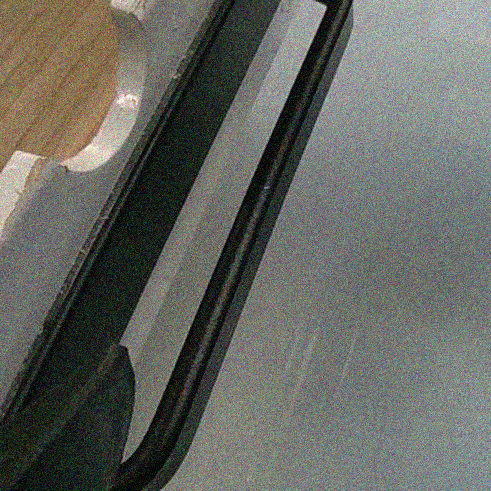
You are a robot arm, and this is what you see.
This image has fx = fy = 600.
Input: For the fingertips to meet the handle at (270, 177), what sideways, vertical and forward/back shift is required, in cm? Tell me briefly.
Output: You'd move 1.9 cm to the left, 1.1 cm up and 5.7 cm forward.
